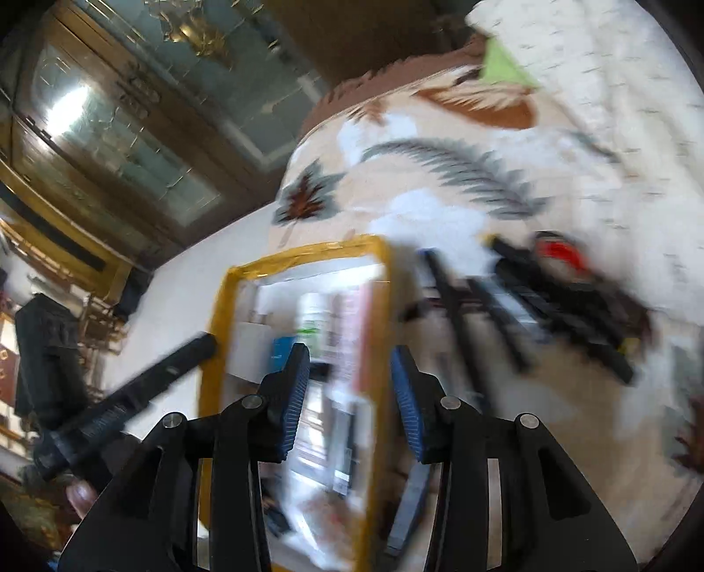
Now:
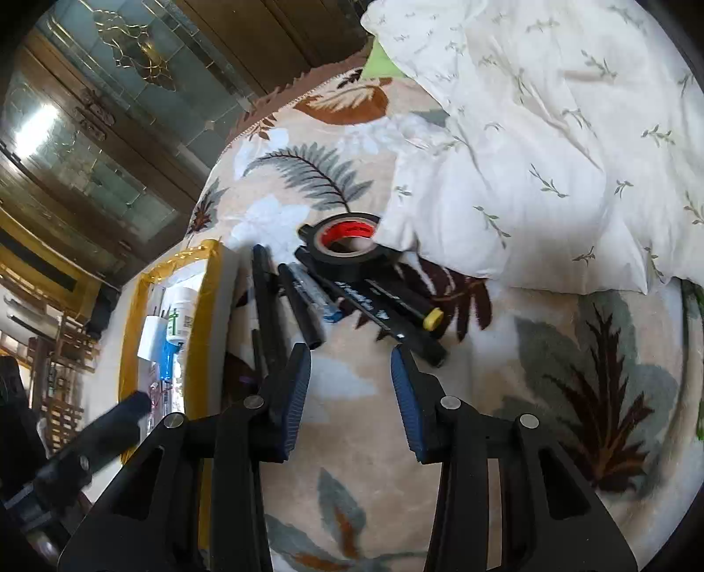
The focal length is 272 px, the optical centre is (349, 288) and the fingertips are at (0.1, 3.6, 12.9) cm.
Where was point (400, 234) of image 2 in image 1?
[622, 267]
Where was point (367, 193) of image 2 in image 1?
[552, 210]
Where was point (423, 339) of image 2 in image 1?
[621, 362]
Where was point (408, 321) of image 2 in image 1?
[612, 346]
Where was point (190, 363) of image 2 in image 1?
[366, 389]
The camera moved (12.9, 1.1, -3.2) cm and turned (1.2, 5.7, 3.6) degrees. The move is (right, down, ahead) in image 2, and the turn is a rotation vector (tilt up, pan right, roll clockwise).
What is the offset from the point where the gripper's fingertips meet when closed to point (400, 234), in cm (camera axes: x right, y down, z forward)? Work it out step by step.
Match in image 1: (622, 267)
Lens distortion: too large to triangulate
Depth by eye ≈ 16.5 cm
Right of the camera = (x - centre x) × depth / focal length = (400 - 349) × 16.5 / 272 = 3.1 cm
Down from the camera = (y - centre y) × depth / focal length = (234 - 288) × 16.5 / 272 = -3.3 cm
Offset = (right, down, depth) - fingertips = (3.1, -3.3, 16.5) - (0.1, 3.6, 12.9) = (3.0, -6.9, 3.6) cm
Would closing now pinch that exact spot? no
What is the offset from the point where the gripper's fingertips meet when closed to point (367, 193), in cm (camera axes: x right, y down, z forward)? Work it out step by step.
Match in image 1: (552, 210)
Lens distortion: too large to triangulate
Depth by eye ≈ 22.3 cm
Right of the camera ≈ 1.5 cm
Down from the camera ≈ -8.1 cm
Offset = (right, down, depth) - fingertips = (1.5, -8.1, 22.3) - (0.1, 3.6, 12.9) = (1.4, -11.7, 9.4) cm
Would closing now pinch that exact spot? no
